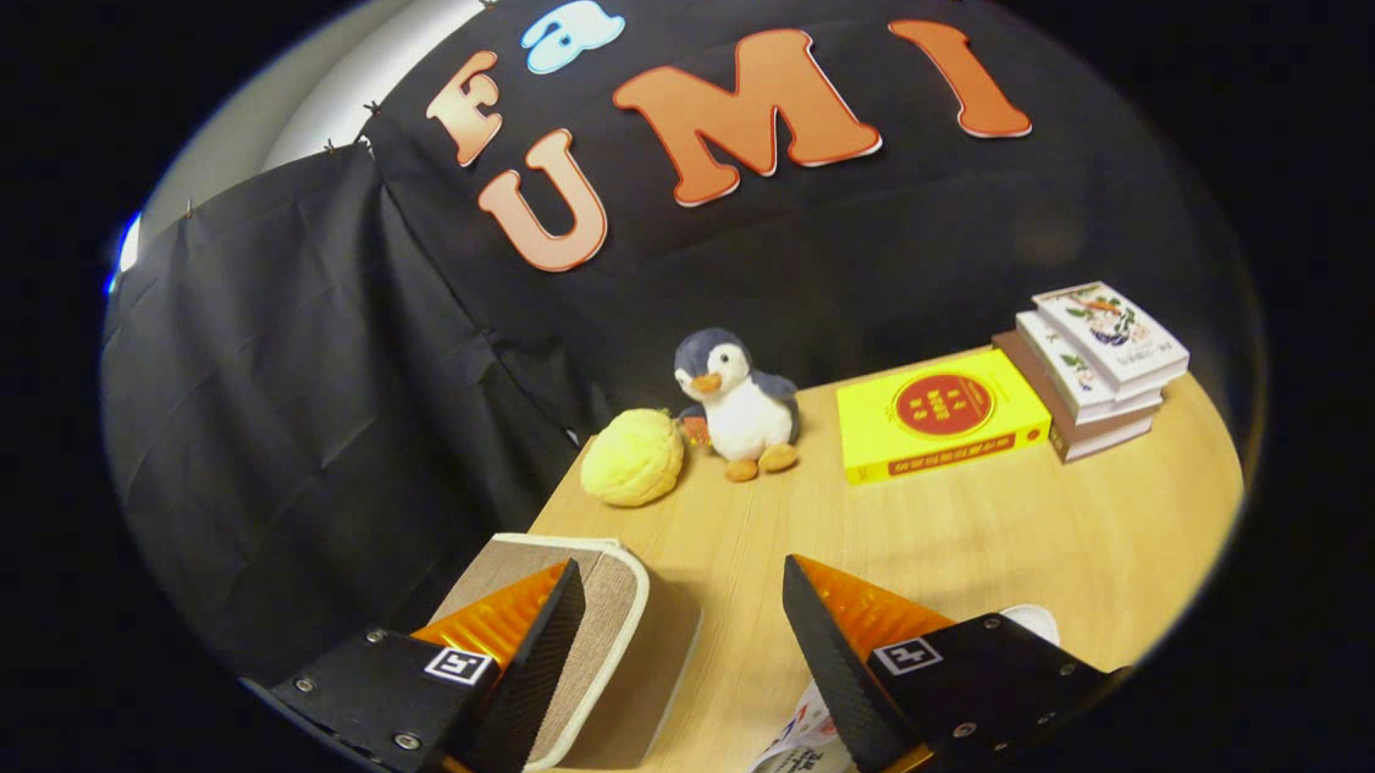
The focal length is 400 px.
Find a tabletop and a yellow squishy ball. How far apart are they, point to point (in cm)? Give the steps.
Tabletop: at (982, 533), depth ~ 30.0 cm
Yellow squishy ball: at (631, 458), depth ~ 55.5 cm
Difference in the image plane ~ 38.0 cm
Depth difference = 55.5 - 30.0 = 25.5 cm
Total distance = sqrt(difference in the image plane**2 + depth difference**2) = sqrt(38.0**2 + 25.5**2) = 45.8 cm
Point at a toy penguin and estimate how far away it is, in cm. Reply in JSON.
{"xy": [738, 404], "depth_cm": 52.9}
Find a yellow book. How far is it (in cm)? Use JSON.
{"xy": [939, 414], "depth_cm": 42.7}
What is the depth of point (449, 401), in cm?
95.5
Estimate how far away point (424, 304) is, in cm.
91.2
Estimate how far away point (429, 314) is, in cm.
92.1
